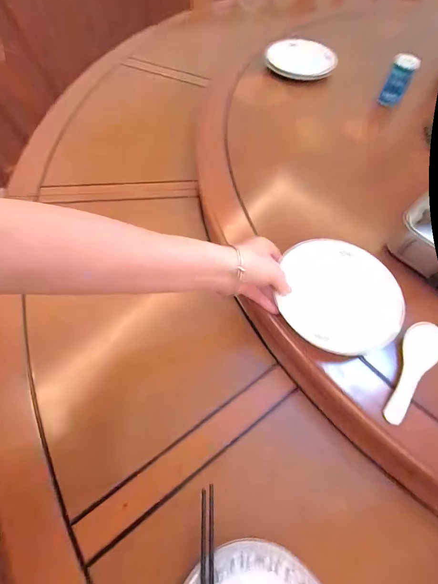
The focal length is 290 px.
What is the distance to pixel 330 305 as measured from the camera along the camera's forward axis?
40.1cm

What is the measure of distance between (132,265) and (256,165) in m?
0.52

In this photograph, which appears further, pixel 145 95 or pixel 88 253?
pixel 145 95

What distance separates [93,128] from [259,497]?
39.24 inches

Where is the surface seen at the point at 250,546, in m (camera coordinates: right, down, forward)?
(0.035, 0.282, 0.318)

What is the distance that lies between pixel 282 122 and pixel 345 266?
1.295 ft

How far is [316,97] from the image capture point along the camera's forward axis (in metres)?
0.63

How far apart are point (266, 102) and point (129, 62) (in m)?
0.44

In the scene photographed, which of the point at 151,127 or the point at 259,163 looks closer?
the point at 259,163

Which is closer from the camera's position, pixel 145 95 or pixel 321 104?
pixel 321 104

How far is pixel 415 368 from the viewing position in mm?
357

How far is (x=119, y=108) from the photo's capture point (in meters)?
0.85

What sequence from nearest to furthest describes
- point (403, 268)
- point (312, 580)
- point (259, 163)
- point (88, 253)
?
1. point (88, 253)
2. point (312, 580)
3. point (403, 268)
4. point (259, 163)

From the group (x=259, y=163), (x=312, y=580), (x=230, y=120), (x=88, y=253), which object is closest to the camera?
(x=88, y=253)

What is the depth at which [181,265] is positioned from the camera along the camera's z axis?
30.5 centimetres

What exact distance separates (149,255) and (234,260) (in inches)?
3.73

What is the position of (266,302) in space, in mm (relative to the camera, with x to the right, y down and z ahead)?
(67, 15, 399)

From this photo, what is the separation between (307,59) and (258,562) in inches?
37.22

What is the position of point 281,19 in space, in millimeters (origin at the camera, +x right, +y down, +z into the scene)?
(242, -1046, 1089)

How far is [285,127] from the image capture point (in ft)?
2.04

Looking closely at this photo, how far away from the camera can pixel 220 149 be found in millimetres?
656

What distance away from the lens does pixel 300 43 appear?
0.68m

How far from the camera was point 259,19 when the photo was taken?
3.407 feet
